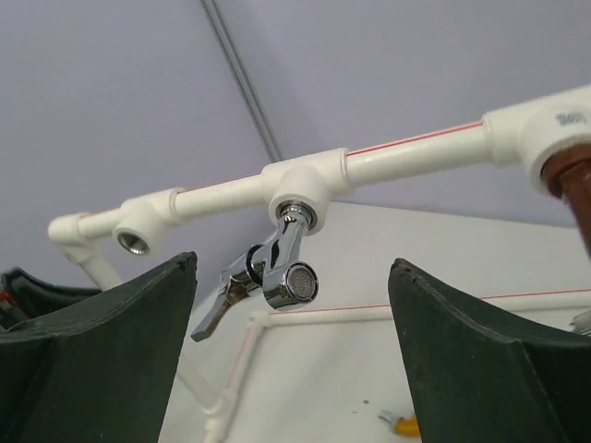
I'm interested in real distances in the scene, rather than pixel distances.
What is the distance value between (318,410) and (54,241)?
0.41 m

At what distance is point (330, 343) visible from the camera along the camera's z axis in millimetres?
607

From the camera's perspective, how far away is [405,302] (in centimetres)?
12.6

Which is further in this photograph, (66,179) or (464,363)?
(66,179)

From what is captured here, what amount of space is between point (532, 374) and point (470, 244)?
2.209 ft

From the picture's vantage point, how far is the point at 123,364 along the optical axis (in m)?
0.09

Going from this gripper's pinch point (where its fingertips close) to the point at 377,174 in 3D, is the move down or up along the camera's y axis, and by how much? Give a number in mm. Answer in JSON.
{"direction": "up", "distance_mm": 48}

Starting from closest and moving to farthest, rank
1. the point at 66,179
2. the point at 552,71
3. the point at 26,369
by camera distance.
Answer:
the point at 26,369 → the point at 552,71 → the point at 66,179

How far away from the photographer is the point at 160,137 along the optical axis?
30.72 inches

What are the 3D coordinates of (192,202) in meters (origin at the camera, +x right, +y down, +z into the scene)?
(-0.085, -0.015, 0.294)

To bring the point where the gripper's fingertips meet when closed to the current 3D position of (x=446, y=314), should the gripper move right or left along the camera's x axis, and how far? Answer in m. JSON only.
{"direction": "right", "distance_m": 0.041}

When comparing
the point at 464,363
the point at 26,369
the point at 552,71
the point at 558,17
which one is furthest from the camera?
the point at 552,71

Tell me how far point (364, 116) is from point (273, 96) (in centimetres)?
25.0

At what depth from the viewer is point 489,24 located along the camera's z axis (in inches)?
20.16

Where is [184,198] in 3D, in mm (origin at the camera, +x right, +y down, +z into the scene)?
(-92, -18, 296)

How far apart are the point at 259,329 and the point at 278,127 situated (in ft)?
1.70

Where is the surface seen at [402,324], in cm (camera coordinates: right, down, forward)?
(3.8, 3.7, 13.1)

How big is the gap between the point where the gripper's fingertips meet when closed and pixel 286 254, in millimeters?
53

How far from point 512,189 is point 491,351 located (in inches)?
26.57

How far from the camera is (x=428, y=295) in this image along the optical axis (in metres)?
0.10

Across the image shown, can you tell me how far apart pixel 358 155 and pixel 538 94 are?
1.483ft

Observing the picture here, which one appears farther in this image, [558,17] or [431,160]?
[558,17]

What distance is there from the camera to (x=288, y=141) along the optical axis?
3.090 feet

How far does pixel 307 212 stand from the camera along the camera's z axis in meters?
0.23

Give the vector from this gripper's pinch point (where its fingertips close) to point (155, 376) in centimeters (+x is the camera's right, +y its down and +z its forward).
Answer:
(-4.0, 2.9, -4.0)

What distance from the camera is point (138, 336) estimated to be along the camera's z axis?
0.10m

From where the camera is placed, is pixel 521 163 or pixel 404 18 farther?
pixel 404 18
